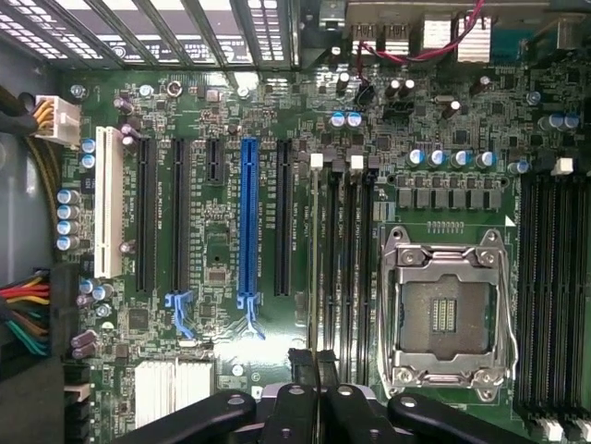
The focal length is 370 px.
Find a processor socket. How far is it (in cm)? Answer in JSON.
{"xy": [446, 335], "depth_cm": 21.4}
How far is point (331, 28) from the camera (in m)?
0.193
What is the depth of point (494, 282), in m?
0.208
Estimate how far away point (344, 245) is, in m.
0.215
